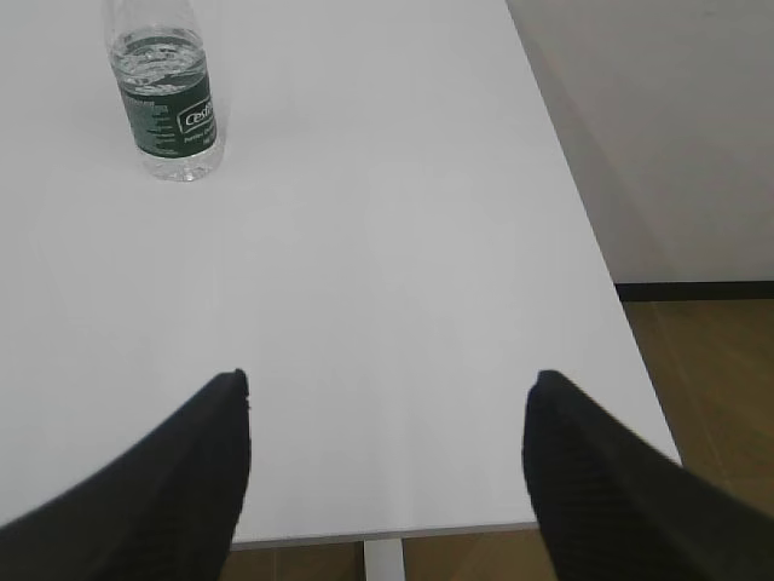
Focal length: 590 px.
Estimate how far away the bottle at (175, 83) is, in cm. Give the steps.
True span ≈ 6.0 cm
Edge pixels: (121, 98), (209, 74)
Span in pixels = √((209 - 121)² + (98 - 74)²) = 91 px
Depth = focal length · true span / span in pixels = 590 · 6.0 / 91 = 38.9 cm
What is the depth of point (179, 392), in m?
0.353
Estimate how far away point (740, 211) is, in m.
1.142
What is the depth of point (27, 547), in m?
0.070
